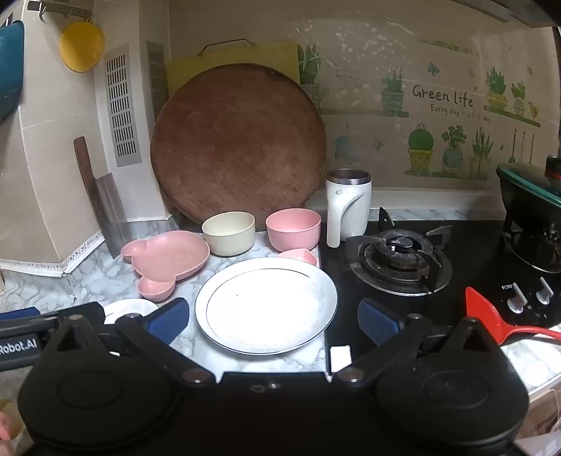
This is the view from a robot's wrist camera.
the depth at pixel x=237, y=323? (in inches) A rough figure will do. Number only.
14
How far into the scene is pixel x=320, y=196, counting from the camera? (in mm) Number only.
645
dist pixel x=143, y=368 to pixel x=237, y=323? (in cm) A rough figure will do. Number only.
31
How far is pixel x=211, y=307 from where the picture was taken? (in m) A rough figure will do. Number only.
0.36
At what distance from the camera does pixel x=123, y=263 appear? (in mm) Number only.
533
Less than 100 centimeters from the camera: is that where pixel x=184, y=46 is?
yes
